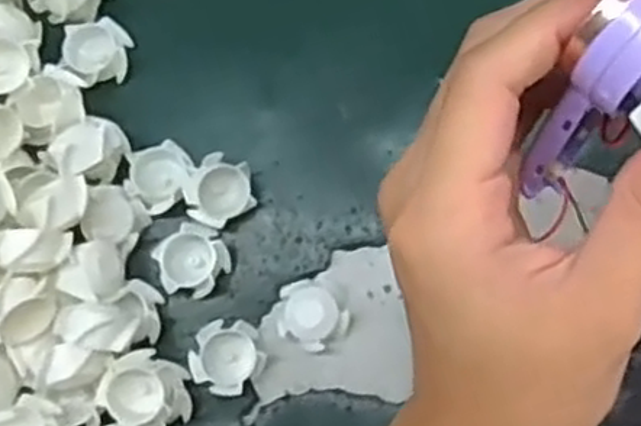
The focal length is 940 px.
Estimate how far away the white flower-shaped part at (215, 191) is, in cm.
44.0
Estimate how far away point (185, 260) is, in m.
0.427
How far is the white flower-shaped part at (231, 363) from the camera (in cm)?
42.4
